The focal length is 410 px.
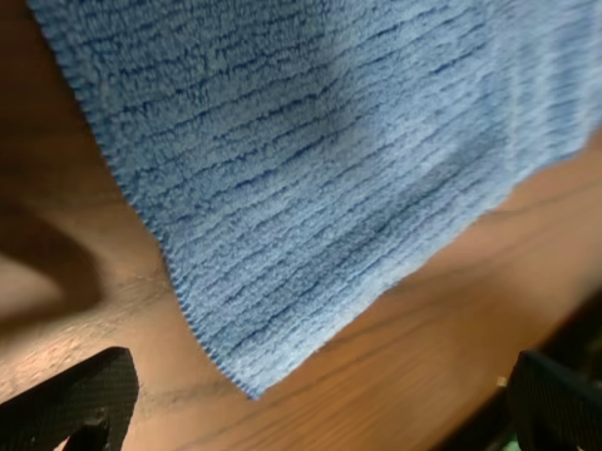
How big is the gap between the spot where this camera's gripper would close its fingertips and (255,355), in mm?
54

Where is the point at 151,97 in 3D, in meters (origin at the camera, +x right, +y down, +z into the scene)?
(-0.037, -0.032, 0.102)

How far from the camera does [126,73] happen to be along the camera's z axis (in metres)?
0.098

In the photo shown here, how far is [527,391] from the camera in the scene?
0.085 meters

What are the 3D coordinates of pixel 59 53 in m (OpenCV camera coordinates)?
(-0.052, -0.037, 0.089)

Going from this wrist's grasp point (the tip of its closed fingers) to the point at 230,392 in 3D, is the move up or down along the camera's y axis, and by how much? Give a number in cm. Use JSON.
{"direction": "down", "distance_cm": 2.6}

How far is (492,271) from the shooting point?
9.50 inches

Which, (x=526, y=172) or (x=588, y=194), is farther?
(x=588, y=194)

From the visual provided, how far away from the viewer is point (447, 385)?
0.250m

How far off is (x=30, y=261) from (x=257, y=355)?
7.7 cm

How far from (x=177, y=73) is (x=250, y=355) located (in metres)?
0.093

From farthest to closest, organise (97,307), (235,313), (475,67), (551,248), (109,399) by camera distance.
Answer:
(551,248) > (475,67) > (235,313) > (97,307) > (109,399)

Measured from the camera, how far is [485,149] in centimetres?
19.0

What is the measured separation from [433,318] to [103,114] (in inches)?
7.24

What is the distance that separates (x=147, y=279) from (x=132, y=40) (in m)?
0.062

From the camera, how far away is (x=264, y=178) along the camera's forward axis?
0.128 meters

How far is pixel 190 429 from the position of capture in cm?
14.1

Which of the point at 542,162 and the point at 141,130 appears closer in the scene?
the point at 141,130

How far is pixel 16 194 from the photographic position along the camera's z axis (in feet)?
0.303

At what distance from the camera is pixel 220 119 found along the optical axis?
0.114 meters

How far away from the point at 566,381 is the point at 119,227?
0.106 m

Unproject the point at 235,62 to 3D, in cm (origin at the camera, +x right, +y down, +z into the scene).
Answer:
(-1.8, -4.5, 11.2)

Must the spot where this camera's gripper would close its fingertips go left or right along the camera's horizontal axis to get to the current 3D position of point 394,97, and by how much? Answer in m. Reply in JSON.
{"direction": "right", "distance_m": 0.032}

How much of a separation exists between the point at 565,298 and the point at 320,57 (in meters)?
0.327

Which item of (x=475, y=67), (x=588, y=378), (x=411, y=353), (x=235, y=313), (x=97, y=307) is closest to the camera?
(x=97, y=307)

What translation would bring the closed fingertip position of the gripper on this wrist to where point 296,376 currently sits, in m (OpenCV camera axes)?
(-0.005, 0.027, 0.070)

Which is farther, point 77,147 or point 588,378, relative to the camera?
point 588,378
